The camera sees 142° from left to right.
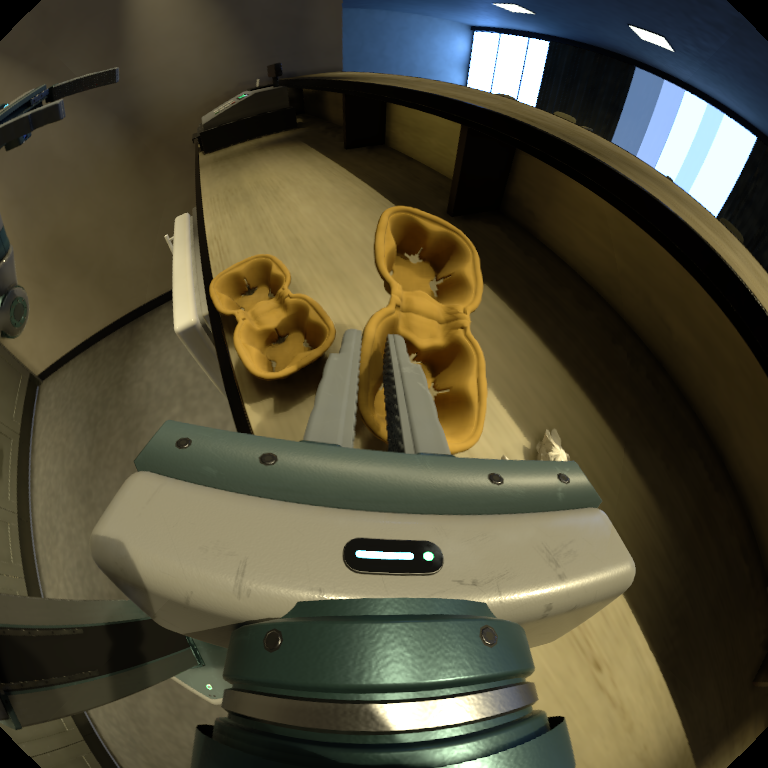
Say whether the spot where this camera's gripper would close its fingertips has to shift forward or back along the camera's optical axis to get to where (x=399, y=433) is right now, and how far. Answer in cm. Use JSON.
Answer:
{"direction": "back", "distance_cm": 9.7}

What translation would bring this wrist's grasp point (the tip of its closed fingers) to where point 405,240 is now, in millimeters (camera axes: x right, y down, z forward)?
(28, -110, 61)

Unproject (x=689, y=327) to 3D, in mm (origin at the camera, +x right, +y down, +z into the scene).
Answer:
(449, -83, 292)

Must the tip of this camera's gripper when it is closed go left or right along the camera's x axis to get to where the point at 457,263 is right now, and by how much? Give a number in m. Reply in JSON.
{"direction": "right", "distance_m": 0.077}

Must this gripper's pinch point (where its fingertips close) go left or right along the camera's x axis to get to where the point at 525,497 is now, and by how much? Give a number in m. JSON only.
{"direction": "right", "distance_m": 0.044}

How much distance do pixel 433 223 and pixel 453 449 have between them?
7.85 inches

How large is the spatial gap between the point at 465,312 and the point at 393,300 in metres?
0.065

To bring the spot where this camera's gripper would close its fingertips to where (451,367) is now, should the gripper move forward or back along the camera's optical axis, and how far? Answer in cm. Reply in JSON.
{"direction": "forward", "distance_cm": 4.0}

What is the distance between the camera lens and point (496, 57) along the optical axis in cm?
502.0

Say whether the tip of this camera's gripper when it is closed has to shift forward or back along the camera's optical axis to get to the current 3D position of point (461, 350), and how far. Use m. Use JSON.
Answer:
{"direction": "forward", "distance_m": 0.032}

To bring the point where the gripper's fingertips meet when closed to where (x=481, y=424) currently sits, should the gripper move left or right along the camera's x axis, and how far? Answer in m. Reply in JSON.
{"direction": "right", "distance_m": 0.079}

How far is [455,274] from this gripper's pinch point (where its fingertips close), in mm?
117

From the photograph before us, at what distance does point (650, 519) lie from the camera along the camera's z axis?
0.801 feet

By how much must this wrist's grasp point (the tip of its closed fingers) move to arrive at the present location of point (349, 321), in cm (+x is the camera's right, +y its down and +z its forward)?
(-3.4, -5.2, 16.4)

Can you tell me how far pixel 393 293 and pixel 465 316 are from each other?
6.3cm

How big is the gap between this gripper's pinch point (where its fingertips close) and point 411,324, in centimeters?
4.4

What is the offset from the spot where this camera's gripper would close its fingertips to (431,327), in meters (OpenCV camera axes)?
(0.045, -0.021, 0.032)

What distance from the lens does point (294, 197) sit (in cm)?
55.1

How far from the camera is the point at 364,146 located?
74.5 cm

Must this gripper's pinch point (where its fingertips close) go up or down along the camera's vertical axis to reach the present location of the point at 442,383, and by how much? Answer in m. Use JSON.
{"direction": "down", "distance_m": 0.023}
